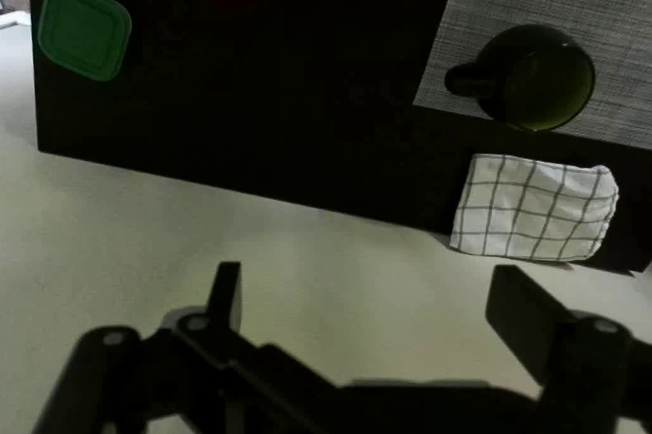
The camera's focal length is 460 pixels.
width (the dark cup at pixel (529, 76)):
12.2 cm
